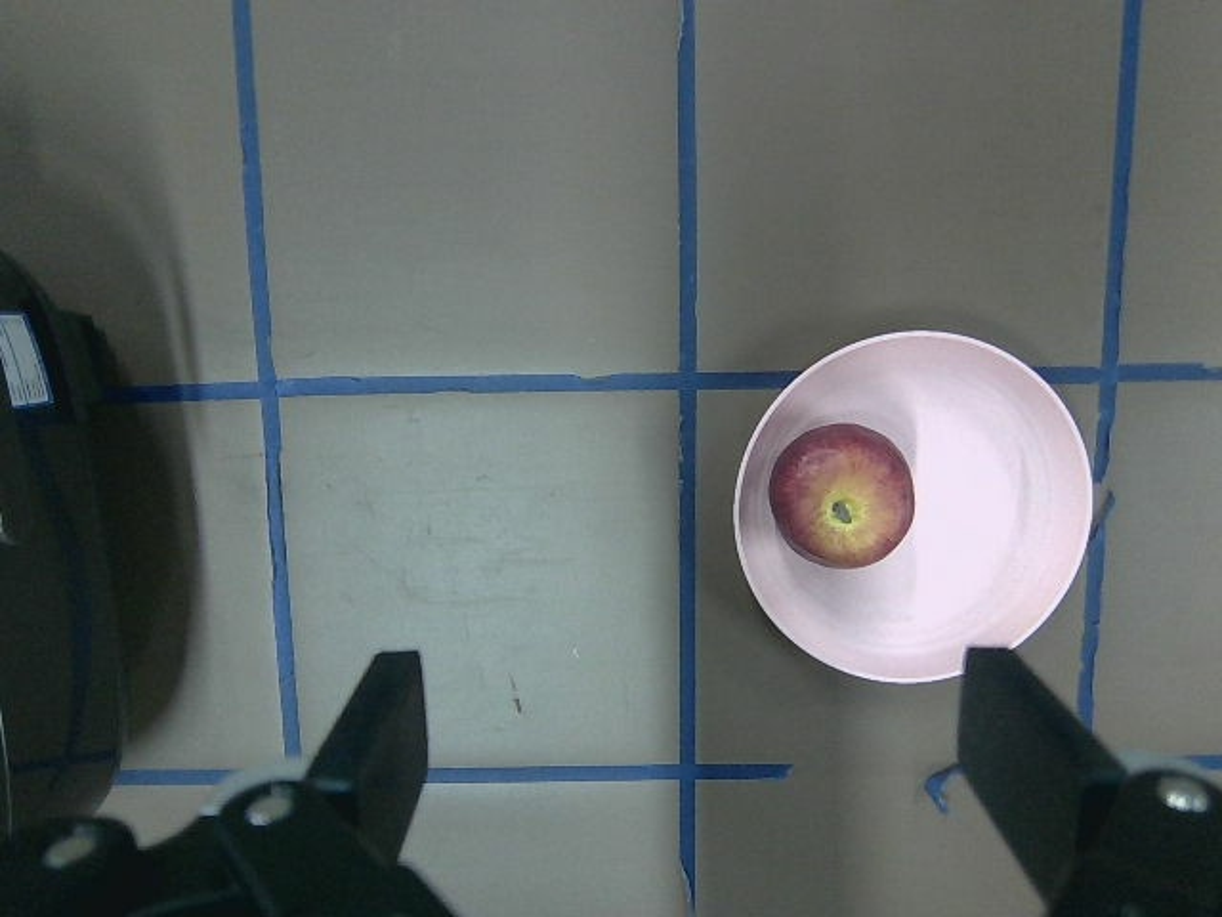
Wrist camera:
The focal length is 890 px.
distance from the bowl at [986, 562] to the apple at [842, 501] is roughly 13.1 cm
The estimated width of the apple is 7.0 cm.
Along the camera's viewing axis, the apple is 44.1 cm out.
